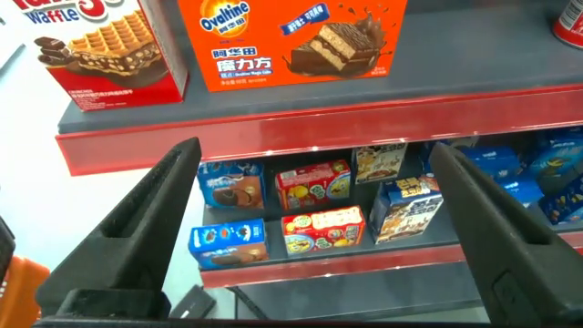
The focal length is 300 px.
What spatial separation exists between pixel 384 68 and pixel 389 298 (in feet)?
2.79

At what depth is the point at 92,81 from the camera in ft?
0.92

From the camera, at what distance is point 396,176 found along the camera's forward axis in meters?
0.70

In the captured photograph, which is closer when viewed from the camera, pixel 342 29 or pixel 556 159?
pixel 342 29

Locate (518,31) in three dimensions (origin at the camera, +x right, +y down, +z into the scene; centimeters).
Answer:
(27.6, -16.6, 35.6)

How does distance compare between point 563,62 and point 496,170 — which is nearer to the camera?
point 563,62

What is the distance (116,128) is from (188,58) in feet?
0.36

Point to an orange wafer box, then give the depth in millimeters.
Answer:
(291, 41), 268 millimeters

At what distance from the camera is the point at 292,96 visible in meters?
0.30

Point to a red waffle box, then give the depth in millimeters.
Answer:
(104, 46), 248 millimeters

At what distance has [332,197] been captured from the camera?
0.70 meters

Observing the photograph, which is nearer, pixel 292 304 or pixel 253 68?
pixel 253 68

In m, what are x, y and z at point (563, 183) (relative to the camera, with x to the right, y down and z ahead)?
(0.609, 0.034, 0.657)

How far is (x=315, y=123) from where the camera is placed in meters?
0.30

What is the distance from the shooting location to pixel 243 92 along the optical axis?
1.015 feet

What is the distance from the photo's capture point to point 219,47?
269 millimetres

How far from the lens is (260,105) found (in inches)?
11.68

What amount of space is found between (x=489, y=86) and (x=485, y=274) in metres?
0.28

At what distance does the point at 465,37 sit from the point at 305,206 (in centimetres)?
46.9
